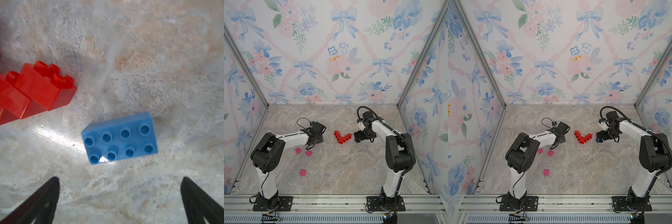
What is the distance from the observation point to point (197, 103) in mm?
110

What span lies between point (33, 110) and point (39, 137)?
0.143ft

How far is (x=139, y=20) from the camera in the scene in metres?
0.107

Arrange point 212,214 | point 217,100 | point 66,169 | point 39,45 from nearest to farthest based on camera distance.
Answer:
point 212,214, point 217,100, point 39,45, point 66,169

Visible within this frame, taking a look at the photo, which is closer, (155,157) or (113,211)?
(155,157)

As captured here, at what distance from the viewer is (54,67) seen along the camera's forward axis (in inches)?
4.58

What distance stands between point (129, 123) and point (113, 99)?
0.101ft

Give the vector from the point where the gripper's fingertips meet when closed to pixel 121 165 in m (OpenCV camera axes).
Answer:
(0.001, 0.004, 0.042)

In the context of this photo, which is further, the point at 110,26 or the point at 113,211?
the point at 113,211

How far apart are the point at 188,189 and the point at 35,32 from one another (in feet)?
0.583

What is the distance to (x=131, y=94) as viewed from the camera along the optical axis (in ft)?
0.394

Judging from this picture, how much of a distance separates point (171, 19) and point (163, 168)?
0.431ft

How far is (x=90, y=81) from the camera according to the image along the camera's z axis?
12.5cm

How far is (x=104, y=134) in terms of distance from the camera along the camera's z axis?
110 mm

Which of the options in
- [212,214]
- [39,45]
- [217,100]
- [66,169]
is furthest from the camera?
[66,169]

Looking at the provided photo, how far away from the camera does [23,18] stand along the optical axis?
12.5 cm

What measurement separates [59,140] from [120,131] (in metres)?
0.076

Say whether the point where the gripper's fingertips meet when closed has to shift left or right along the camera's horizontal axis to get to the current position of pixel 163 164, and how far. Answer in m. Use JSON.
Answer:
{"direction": "right", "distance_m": 0.045}

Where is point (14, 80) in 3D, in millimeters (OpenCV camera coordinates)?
(-77, -23, 108)

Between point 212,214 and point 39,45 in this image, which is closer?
point 212,214

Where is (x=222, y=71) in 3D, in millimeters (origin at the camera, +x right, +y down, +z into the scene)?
(98, -33, 102)

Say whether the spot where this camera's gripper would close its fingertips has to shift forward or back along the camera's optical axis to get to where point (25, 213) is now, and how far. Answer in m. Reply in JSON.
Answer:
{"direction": "back", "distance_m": 0.025}

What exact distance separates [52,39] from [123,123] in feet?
0.327

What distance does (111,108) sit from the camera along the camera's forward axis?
12.6cm

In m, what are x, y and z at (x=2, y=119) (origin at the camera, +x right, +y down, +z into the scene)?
(-0.093, 0.006, 0.116)

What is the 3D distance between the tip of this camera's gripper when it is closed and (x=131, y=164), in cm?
4.1

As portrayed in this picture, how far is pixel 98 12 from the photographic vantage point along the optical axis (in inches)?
4.40
